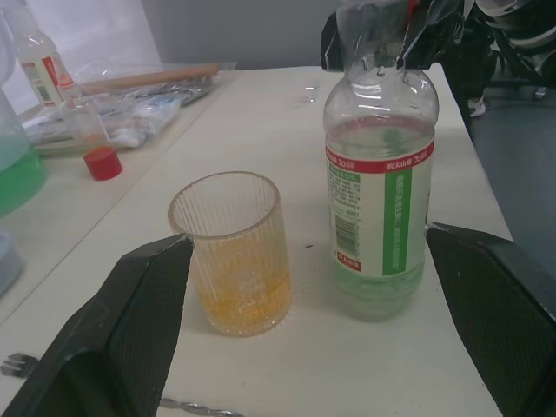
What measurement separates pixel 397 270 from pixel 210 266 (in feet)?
0.356

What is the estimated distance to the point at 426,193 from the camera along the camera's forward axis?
0.184 m

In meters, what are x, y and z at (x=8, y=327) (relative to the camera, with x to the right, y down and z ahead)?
(-0.212, 0.092, 0.264)

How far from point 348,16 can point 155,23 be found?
869mm

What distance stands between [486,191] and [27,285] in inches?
16.82

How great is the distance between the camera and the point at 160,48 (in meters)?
0.881

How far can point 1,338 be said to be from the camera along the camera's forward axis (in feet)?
0.843

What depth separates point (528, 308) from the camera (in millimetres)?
60

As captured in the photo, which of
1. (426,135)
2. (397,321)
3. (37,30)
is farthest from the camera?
(37,30)

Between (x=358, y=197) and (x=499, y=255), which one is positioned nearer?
(x=499, y=255)

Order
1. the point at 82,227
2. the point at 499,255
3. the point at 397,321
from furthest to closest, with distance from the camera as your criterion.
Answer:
1. the point at 82,227
2. the point at 397,321
3. the point at 499,255

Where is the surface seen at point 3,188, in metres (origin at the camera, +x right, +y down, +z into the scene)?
(-0.311, -0.025, 0.382)

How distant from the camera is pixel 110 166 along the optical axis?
42.3cm

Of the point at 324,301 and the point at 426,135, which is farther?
the point at 324,301

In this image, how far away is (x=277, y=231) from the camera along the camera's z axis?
0.207 metres

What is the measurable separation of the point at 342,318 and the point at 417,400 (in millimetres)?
66

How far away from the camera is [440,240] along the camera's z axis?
0.302 feet

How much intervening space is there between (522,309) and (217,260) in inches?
6.03

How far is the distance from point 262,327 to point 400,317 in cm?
9.3

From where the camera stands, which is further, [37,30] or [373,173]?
[37,30]

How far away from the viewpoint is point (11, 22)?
513 millimetres

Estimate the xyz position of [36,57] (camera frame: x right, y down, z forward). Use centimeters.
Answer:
(-38.6, -24.2, 53.5)

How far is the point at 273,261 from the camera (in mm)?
213
